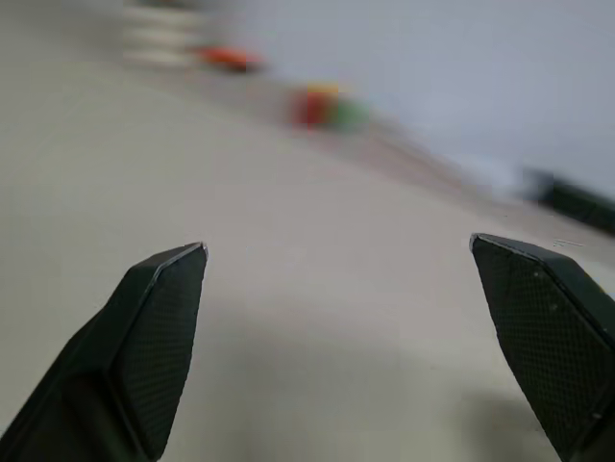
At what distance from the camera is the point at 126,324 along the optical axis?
0.061 metres

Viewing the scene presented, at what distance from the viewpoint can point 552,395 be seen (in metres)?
0.069

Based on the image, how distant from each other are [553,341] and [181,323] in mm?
73

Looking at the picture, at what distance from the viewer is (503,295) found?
8.6cm

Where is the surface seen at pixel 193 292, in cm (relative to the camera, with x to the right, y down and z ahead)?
(-2.6, 1.5, 9.1)

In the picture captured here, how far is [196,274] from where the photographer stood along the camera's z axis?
0.309ft

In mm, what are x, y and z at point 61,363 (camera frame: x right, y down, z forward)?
(-37, 20, 57)

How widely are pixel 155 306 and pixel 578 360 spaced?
0.240ft

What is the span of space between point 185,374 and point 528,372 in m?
0.072

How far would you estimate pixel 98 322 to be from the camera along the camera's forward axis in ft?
0.204

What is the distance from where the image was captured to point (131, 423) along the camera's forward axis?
0.202ft

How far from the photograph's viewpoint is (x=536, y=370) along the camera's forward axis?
0.241 feet

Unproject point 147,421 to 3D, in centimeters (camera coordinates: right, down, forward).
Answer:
(-2.7, 3.3, 6.5)

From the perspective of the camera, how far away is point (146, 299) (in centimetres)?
6.7

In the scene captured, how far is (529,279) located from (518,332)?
0.012 meters

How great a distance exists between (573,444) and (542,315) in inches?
0.85

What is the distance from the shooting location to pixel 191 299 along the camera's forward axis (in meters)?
0.089

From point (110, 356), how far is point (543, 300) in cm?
7.6
